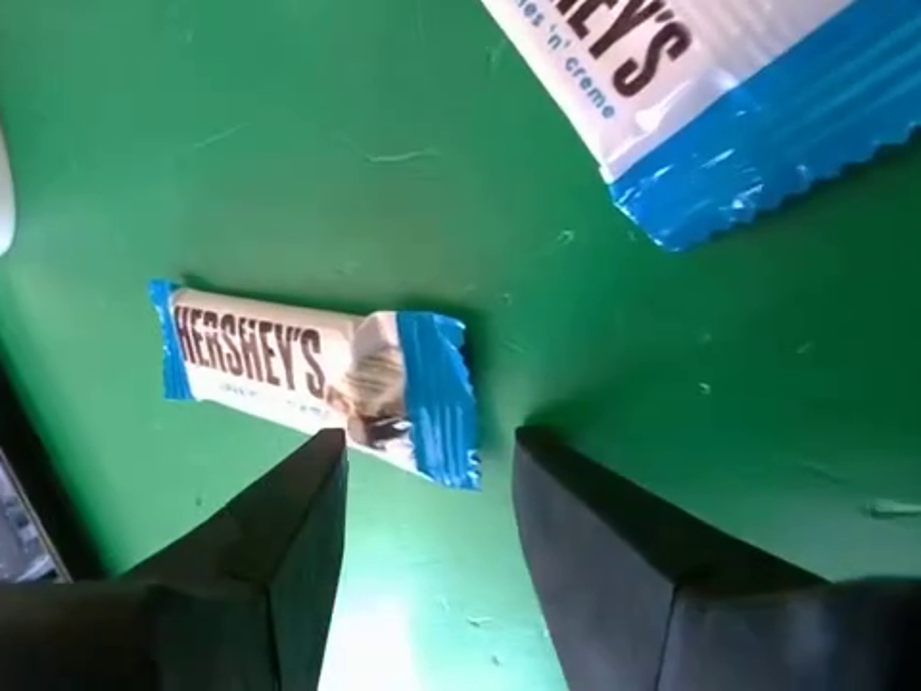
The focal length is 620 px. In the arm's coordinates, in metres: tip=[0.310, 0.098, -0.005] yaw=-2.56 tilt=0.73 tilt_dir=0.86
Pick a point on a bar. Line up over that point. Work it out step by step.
Bar: at (317, 371)
Where the gripper would land: (440, 460)
Error right in the picture ≈ -0.028 m
Error up in the picture ≈ 0.009 m
Picture right, in the arm's axes = (cos(yaw), sin(yaw)) = (cos(-2.56), sin(-2.56)) = (-0.836, -0.549)
Picture up, in the arm's axes = (-sin(yaw), cos(yaw)) = (0.549, -0.836)
Move = error right × picture right + error up × picture up = -0.028 × (-0.836, -0.549) + 0.009 × (0.549, -0.836) = (0.028, 0.008) m
New position = tip + move = (0.310, 0.098) + (0.028, 0.008) = (0.338, 0.106) m
Distance to move = √(0.028² + 0.008²) = 0.029 m
Lined up to begin with (within 0.02 m)? 0.029 ≥ 0.02, so no
